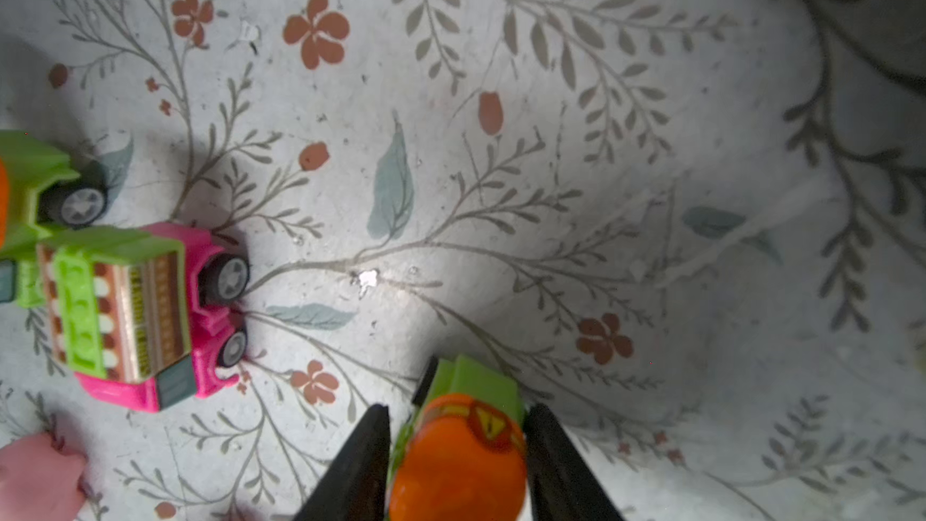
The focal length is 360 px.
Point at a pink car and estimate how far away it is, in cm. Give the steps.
Location: (141, 290)
Endpoints: (141, 228), (151, 411)
Apparent size = sqrt((151 - 141)^2 + (411 - 228)^2) = 183 px
Actual size ≈ 4.4 cm
Distance = focal length * actual size / apparent size = 360 * 4.4 / 183 = 8.7 cm
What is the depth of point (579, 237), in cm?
9.1
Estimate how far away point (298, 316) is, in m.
0.110
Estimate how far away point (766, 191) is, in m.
0.082
